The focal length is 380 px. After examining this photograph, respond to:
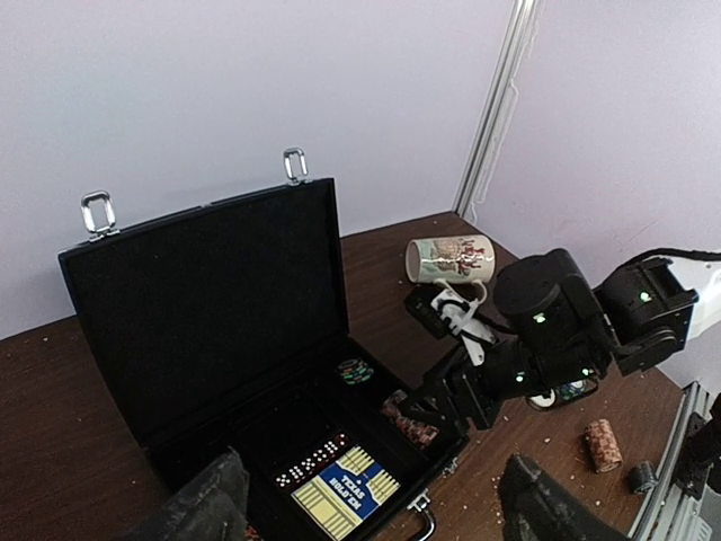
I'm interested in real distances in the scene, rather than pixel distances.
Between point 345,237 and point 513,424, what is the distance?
1.527ft

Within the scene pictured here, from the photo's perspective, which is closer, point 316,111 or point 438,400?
point 438,400

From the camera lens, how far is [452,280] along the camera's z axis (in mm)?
642

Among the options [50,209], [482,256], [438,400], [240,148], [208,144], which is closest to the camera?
[438,400]

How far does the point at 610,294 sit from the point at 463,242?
37.9 centimetres

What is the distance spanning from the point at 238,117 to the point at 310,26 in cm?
16.9

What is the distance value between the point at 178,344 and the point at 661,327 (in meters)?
0.426

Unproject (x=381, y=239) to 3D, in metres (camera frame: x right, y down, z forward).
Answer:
(0.024, -0.087, 0.771)

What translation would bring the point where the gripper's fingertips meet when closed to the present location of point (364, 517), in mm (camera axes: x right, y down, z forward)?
(-6, 173, 224)

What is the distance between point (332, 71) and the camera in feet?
1.725

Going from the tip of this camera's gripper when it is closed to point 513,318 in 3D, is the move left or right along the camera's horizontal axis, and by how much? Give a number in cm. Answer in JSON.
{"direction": "right", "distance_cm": 10.3}

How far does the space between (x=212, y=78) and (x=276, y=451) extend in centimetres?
45.9

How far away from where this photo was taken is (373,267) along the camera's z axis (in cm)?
68.6

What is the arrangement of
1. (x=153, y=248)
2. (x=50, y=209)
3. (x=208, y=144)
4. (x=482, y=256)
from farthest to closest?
(x=482, y=256) > (x=208, y=144) > (x=50, y=209) > (x=153, y=248)

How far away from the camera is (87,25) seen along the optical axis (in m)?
0.273

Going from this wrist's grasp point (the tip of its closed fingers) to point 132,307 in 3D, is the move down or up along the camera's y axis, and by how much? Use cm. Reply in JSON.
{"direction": "up", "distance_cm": 3.1}

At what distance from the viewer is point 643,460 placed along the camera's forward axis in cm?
43.4

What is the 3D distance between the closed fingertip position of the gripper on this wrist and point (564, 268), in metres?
0.219

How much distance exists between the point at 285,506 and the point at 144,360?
19.3cm

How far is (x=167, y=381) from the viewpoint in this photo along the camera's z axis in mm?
330

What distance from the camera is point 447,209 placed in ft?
3.147

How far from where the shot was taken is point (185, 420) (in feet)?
1.130

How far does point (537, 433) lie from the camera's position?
0.459 metres

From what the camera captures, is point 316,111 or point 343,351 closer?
point 343,351

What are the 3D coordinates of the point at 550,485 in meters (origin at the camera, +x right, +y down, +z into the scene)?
(0.041, 0.046, 0.072)

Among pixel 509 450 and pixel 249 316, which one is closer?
pixel 249 316

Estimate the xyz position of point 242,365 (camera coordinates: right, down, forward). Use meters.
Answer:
(-0.140, 0.092, 0.397)
